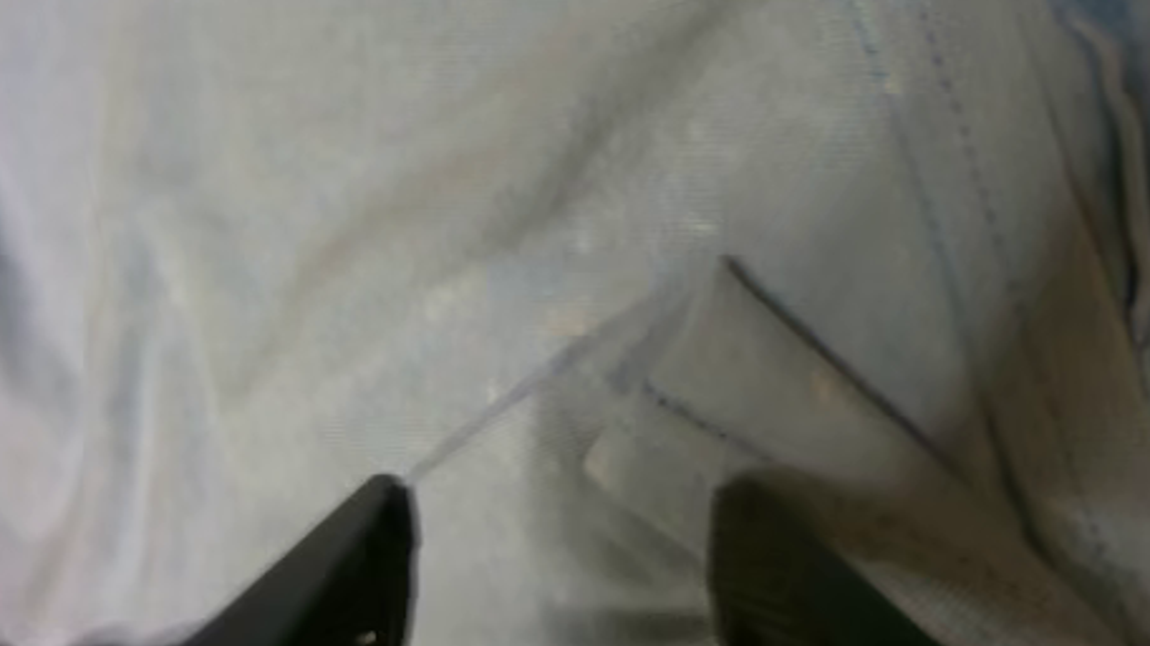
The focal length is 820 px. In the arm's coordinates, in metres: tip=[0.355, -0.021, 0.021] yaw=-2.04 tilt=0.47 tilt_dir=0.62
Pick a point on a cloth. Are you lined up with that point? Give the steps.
Cloth: at (306, 82)
Spot straight below the gripper: (646, 413)
Offset right in the picture ≈ -0.062 m
Offset up in the picture ≈ 0.047 m
Picture right, in the arm's axes = (cos(yaw), sin(yaw)) = (cos(-2.04), sin(-2.04)) = (-0.452, -0.892)
Picture up, in the arm's axes = (-sin(yaw), cos(yaw)) = (0.892, -0.452)
Move = offset right × picture right + offset up × picture up = -0.062 × (-0.452, -0.892) + 0.047 × (0.892, -0.452) = (0.070, 0.034) m
Target = tip + move = (0.355, -0.021) + (0.070, 0.034) = (0.425, 0.013) m
Length of the move = √(0.070² + 0.034²) = 0.078 m
Lined up (within 0.02 m)? 0.078 ≥ 0.02, so no
